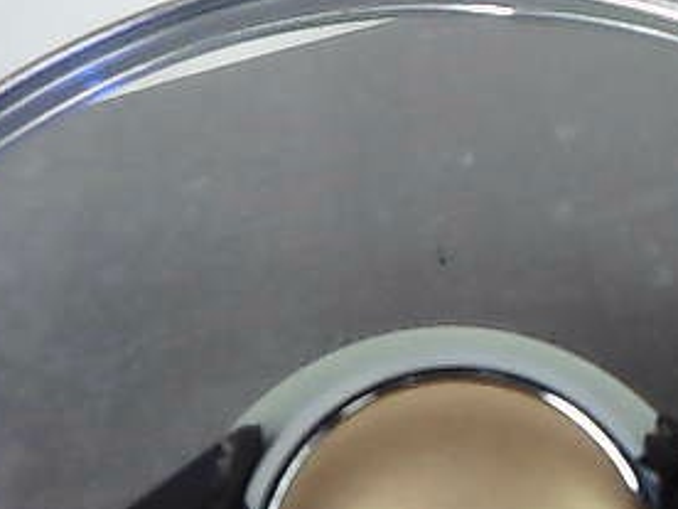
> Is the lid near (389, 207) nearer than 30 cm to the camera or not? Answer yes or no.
no
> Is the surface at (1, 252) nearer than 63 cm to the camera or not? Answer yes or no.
no
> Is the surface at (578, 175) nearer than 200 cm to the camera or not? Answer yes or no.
yes
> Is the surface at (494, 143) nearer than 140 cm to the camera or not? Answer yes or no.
yes
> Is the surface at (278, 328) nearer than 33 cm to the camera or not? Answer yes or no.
no
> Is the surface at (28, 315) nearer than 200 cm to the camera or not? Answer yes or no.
yes
